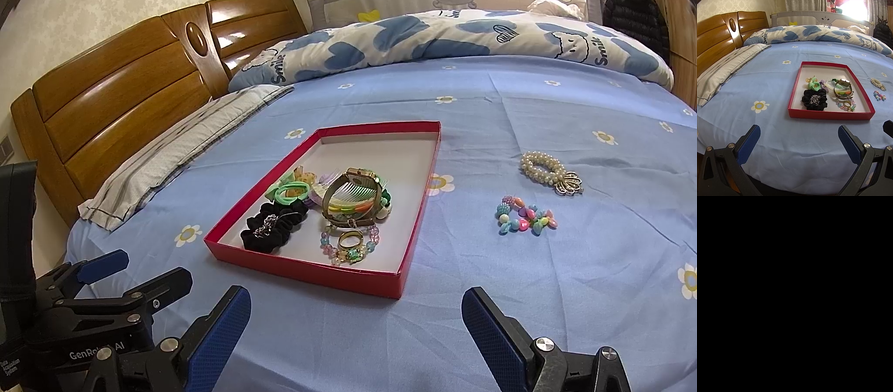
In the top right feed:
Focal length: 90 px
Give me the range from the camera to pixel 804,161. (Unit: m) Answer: 0.134m
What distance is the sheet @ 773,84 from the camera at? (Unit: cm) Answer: 31.3cm
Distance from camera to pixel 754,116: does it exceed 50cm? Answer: no
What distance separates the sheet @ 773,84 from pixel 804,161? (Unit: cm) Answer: 25.3cm
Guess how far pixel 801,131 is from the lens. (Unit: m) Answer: 0.179m
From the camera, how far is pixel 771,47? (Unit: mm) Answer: 715mm
